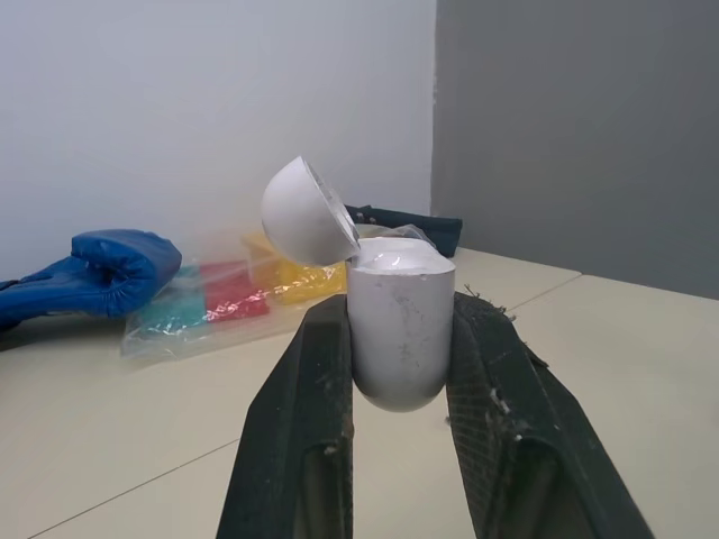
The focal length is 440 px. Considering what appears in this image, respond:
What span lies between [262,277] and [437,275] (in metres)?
0.474

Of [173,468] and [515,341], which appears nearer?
[515,341]

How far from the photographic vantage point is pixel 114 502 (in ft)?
0.868

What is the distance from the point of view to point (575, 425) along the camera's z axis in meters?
0.062

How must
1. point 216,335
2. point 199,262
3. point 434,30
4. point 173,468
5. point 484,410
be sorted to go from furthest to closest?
1. point 434,30
2. point 199,262
3. point 216,335
4. point 173,468
5. point 484,410

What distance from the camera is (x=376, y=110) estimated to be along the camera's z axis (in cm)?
85.3

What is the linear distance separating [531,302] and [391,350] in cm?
54.2

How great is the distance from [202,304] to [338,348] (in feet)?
1.489

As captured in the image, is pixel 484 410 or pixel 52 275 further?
pixel 52 275

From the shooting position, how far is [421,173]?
96.7 cm

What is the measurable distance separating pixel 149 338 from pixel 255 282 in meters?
0.131

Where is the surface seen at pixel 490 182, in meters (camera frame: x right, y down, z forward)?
(0.259, -0.181, 0.891)

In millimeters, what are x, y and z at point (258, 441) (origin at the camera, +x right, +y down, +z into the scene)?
(-14, 24, 61)

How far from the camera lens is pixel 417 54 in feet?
2.884

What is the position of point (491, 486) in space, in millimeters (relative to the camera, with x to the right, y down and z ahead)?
(19, 31, 64)

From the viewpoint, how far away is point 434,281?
76mm

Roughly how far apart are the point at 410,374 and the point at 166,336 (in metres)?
0.427

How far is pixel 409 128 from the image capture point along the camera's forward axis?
2.999 ft

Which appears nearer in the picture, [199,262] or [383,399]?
[383,399]

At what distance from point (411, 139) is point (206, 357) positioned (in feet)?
2.152

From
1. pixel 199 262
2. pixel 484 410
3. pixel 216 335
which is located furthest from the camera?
pixel 199 262

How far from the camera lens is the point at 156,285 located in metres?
0.466

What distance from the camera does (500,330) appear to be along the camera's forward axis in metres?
0.076
